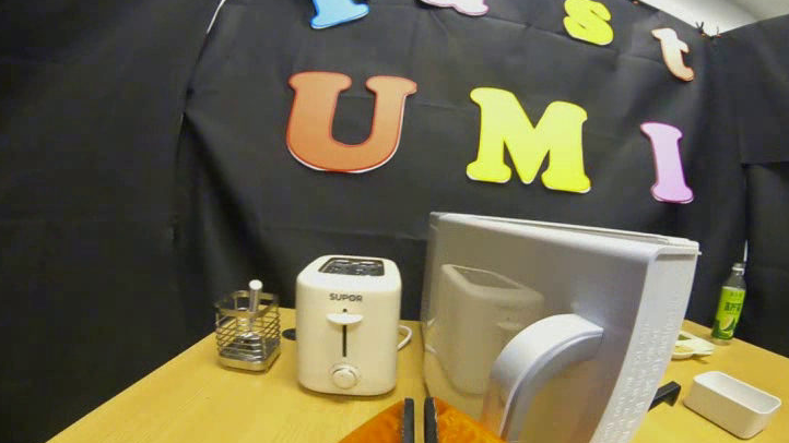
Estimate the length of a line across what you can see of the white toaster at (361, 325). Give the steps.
Real size ≈ 11.2 cm
Edge pixels: (296, 325), (398, 325)
Size in pixels = 398 - 296 = 102 px
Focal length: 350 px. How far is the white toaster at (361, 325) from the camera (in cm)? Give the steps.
Distance from the camera = focal length × real size / size in pixels = 350 × 11.2 / 102 = 38.4 cm
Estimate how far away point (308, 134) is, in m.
0.739
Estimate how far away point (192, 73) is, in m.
0.619
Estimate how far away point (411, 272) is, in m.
0.803
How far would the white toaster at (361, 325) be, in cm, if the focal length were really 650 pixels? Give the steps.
Distance from the camera = focal length × real size / size in pixels = 650 × 11.2 / 102 = 71.4 cm
